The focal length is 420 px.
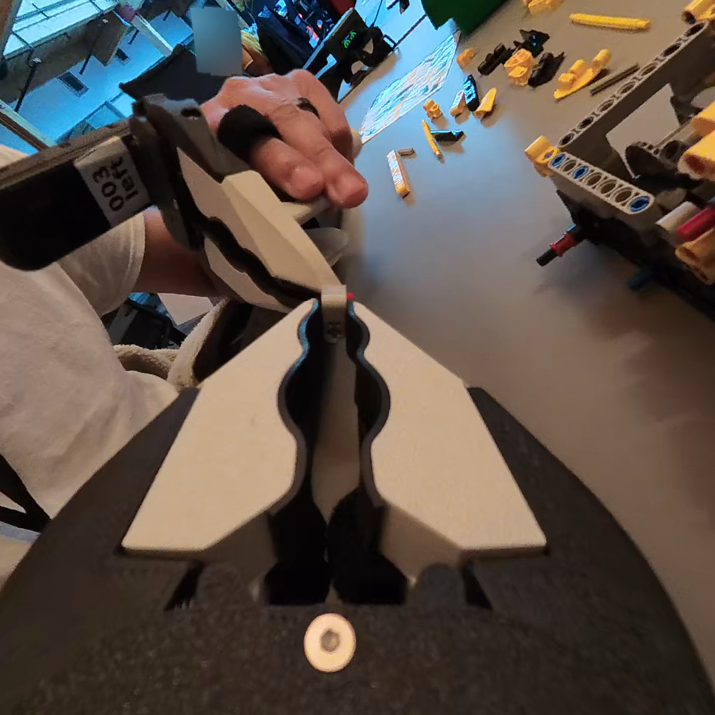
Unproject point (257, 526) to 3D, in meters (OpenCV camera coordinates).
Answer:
(-0.016, 0.027, 0.067)

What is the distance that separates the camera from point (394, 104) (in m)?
0.49

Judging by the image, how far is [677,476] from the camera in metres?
0.12

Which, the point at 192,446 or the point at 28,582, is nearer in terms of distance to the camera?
the point at 28,582

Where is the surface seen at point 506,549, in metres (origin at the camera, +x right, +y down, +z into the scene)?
(0.022, 0.028, 0.065)

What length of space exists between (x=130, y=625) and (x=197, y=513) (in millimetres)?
17

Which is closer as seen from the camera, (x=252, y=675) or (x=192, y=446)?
(x=252, y=675)

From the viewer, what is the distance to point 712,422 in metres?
0.12

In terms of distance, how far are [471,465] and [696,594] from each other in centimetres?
7.9

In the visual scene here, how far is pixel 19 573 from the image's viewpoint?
2.32 inches

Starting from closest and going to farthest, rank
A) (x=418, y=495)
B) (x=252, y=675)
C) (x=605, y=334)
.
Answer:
(x=252, y=675)
(x=418, y=495)
(x=605, y=334)

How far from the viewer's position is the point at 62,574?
0.193ft

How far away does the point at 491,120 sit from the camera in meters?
0.31

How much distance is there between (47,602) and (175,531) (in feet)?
0.06

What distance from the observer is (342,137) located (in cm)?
21.9

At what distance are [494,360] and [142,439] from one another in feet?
0.49

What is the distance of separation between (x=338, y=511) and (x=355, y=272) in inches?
7.42

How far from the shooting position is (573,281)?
0.18 meters

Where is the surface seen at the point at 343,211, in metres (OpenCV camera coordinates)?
(-0.015, -0.148, 0.421)

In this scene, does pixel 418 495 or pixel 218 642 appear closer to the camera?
pixel 218 642

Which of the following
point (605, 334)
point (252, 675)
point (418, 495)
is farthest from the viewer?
point (605, 334)

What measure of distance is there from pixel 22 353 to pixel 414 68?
1.690 ft

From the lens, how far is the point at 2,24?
4.09m
